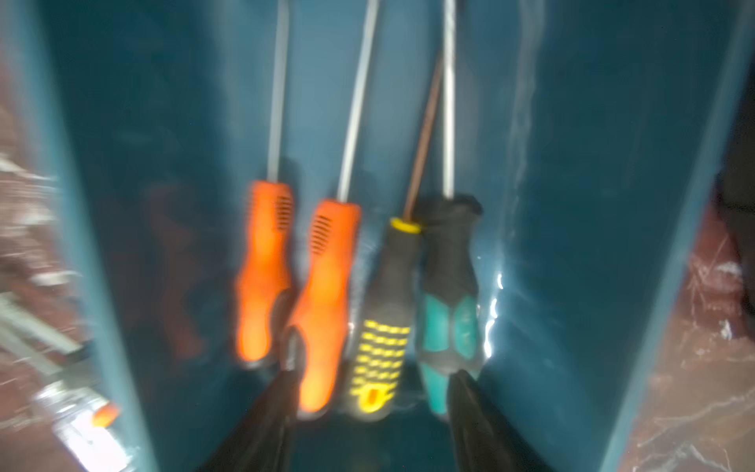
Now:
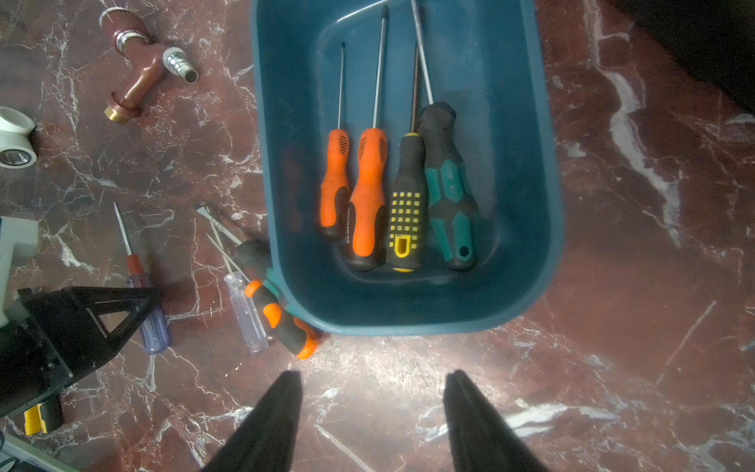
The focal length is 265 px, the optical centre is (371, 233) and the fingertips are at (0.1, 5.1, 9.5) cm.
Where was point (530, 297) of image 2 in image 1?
out of view
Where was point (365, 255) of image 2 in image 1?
[316, 408]
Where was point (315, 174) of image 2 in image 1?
[222, 246]
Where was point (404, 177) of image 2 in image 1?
[391, 304]
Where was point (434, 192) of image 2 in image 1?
[436, 335]
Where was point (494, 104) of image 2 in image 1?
[529, 196]
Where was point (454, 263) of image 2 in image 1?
[446, 418]
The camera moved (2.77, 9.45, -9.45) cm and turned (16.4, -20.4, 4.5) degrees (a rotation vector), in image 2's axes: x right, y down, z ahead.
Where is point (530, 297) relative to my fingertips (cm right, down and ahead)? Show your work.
Same point in image 1: out of view, so can't triangulate
Estimated depth ≈ 13.0 cm
Right of the camera = (x − centre x) × depth / focal length = (530 − 371) × 13.0 / 265 = 7.8 cm
Down from the camera = (y − centre y) × depth / focal length = (297 − 233) × 13.0 / 265 = 3.1 cm
From the fingertips = (right, down, depth) − fingertips = (7.8, 3.1, 13.0) − (0.1, 5.1, 9.5) = (7.7, -2.0, 3.5) cm
Would closing now pinch that exact spot? no
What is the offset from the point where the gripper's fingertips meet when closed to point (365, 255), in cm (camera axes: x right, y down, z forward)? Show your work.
Same point in image 1: (316, 408)
Lens distortion: small
Without the rotation = (316, 408) rotated by (-16.4, 20.4, -4.5) degrees = (432, 548)
Shift in y = 548 − 255 = 293 px
Pixels from centre = 548 − 233 = 315 px
Depth = (focal length × move down − pixels from centre × move ahead) / shift = (265 × 9.45 − 315 × (-9.45)) / 293 = (2504.25 − (-2976.75)) / 293 = 5481 / 293 = 18.7 cm
Right of the camera ≈ -0.4 cm
Down from the camera ≈ 1.4 cm
From the fingertips = (right, down, depth) − fingertips = (-0.4, 1.4, 18.7) − (0.1, 5.1, 9.5) = (-0.5, -3.7, 9.2) cm
Would closing now pinch that exact spot? no
